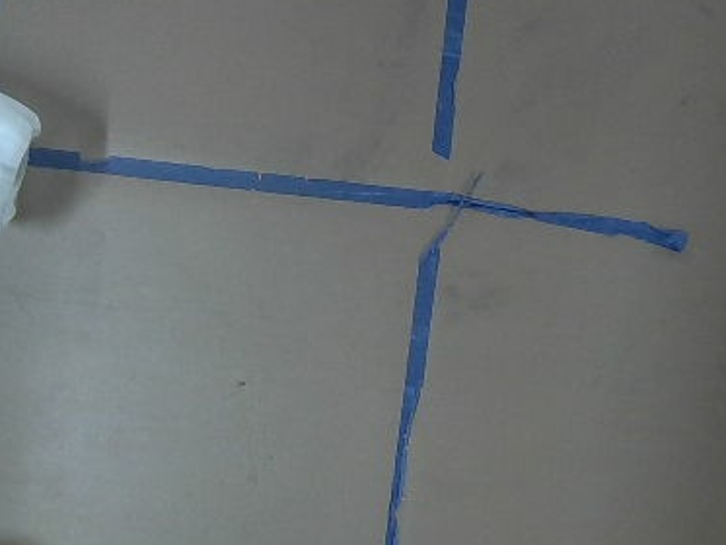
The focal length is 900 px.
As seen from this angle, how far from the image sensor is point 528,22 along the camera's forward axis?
1.535 feet

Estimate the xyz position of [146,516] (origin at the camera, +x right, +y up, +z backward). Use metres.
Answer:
(-0.118, -0.134, -0.498)

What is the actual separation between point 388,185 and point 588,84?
0.385 feet

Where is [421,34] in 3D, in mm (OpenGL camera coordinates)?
(30, 124, -470)

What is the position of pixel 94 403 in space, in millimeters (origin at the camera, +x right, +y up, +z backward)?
(-145, -71, -493)

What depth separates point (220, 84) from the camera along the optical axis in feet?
1.56

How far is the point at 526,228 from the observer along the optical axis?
1.565ft

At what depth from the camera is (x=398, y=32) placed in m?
0.47

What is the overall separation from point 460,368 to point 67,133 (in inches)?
9.52

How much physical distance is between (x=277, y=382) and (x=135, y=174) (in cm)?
13.3

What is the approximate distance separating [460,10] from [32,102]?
228mm

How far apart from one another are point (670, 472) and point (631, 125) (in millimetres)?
189

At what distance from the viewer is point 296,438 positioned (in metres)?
0.49

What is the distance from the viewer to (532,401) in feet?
1.59

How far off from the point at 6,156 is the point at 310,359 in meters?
0.18

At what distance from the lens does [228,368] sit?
489 mm

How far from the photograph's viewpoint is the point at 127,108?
479 millimetres

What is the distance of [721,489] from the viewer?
1.593 ft
